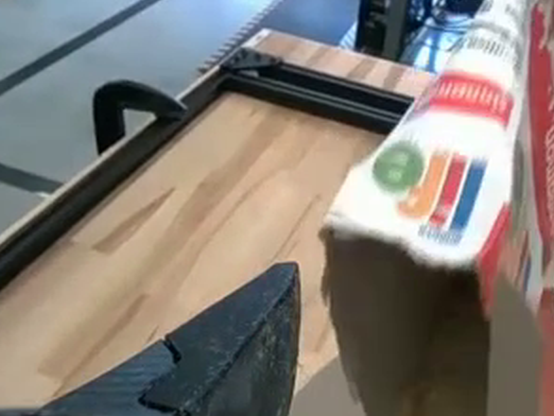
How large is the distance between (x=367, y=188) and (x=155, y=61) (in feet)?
8.287

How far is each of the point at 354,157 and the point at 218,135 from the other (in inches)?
6.01

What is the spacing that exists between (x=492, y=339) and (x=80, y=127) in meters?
2.163

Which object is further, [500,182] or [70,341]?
[70,341]

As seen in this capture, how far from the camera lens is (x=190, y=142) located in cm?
68.1

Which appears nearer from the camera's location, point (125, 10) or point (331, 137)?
point (331, 137)

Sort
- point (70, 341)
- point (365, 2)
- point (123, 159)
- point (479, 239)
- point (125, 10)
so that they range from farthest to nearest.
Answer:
point (125, 10), point (365, 2), point (123, 159), point (70, 341), point (479, 239)

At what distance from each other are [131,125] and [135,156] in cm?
8.7

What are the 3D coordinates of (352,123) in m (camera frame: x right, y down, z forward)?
(0.092, -0.101, 0.726)

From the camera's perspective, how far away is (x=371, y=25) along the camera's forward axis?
2.623 metres

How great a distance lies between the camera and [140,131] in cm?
66.7

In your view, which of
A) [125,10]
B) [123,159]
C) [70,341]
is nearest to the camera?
[70,341]

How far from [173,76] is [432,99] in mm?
2392

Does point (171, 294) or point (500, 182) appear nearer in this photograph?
point (500, 182)

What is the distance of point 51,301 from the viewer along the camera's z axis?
506 millimetres

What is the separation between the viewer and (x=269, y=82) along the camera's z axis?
761 millimetres

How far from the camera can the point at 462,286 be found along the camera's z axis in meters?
0.180

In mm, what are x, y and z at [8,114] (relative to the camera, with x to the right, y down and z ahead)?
(-901, -323, 2235)

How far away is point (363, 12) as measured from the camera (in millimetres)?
2627

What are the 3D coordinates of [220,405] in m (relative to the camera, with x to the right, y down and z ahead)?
(-0.006, 0.021, 0.068)

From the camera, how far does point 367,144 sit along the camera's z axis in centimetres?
69.7

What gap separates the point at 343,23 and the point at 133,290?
2711mm

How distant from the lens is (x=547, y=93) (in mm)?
275
